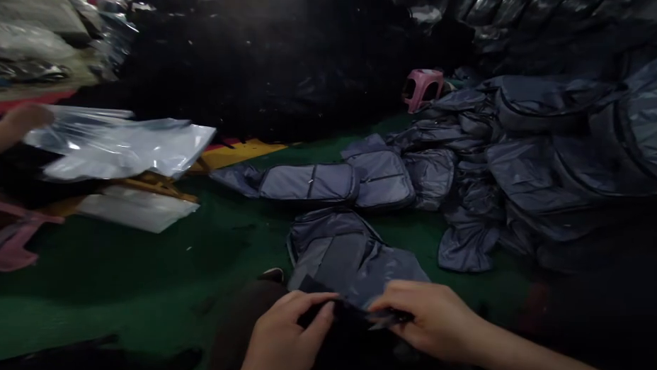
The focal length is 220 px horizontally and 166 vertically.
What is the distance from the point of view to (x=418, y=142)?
1483 mm

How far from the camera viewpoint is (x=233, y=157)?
168.8 cm

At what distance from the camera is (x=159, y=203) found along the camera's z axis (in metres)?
1.238

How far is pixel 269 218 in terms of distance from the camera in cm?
113.0

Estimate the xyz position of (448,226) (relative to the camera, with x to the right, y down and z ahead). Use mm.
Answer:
(622, 283, 1066)

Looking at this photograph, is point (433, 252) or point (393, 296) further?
point (433, 252)

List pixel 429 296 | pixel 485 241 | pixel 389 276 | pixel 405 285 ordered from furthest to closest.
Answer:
pixel 485 241
pixel 389 276
pixel 405 285
pixel 429 296

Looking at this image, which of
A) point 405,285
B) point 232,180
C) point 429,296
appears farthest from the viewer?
point 232,180

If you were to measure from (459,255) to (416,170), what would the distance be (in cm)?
63.6

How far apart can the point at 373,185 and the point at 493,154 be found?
61.5 centimetres

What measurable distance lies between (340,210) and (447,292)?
86.1cm

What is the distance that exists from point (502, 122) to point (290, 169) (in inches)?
44.57

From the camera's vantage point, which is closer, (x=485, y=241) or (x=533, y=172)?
(x=533, y=172)

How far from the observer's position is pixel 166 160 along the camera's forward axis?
3.478 feet

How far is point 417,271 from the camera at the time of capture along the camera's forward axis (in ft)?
1.157

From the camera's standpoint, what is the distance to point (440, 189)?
104.6 cm

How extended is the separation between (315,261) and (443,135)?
1.102 meters

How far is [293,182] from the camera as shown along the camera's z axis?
3.949ft

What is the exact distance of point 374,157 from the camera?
1.291 m

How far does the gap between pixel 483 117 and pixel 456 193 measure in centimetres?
57.7

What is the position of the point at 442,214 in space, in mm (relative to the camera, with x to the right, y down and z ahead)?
(601, 207, 1097)

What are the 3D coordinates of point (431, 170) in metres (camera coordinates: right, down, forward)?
(0.562, -0.106, 1.157)
